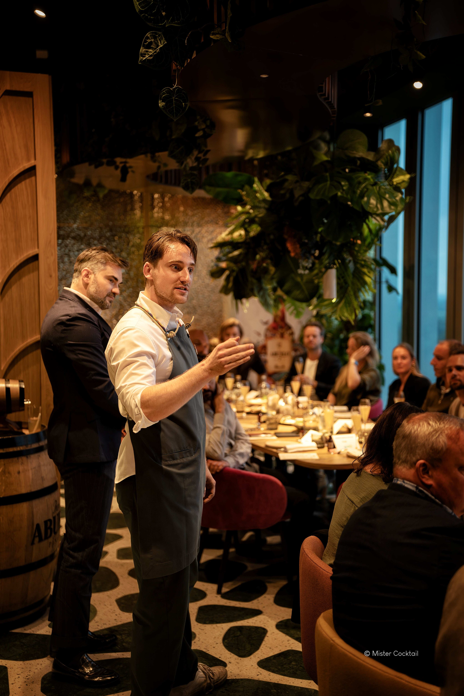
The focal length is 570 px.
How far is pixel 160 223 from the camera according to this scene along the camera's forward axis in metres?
7.02

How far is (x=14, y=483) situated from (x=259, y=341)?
20.2 ft

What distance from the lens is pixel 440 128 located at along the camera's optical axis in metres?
6.23

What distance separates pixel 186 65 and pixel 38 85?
1.19 metres

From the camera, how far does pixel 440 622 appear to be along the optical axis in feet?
4.28

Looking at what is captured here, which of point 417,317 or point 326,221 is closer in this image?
point 326,221

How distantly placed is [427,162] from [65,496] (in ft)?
18.5

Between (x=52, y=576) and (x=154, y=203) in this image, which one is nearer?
(x=52, y=576)

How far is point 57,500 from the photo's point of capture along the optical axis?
9.93ft

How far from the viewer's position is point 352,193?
4598 millimetres

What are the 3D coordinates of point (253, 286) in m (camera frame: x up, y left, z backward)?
(0.60, -0.21, -5.65)

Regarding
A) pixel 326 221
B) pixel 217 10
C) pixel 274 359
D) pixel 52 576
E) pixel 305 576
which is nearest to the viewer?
pixel 305 576

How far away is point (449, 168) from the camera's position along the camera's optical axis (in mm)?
6047

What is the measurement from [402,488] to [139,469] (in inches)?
33.7

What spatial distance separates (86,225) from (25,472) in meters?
3.83

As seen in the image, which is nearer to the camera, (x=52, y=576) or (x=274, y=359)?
(x=52, y=576)

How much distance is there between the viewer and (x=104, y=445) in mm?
2520

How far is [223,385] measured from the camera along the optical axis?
162 inches

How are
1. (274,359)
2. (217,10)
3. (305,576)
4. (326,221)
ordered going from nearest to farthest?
(305,576) < (217,10) < (326,221) < (274,359)

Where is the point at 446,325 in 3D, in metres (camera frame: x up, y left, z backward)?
(0.24, -2.29, -6.10)

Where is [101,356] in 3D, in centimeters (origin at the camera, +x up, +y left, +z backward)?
(-4, 58, -253)

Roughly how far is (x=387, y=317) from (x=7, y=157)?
5.24 meters

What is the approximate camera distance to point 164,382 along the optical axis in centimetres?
180
